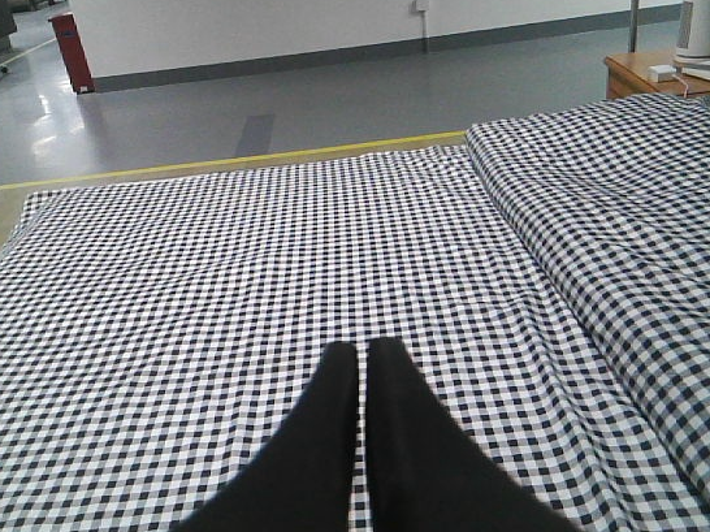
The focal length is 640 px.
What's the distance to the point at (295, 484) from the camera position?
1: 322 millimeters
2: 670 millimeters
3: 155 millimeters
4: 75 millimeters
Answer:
4: 75 millimeters
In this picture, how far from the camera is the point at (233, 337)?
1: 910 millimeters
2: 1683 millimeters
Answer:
1: 910 millimeters
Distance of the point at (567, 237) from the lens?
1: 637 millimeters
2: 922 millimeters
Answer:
2: 922 millimeters
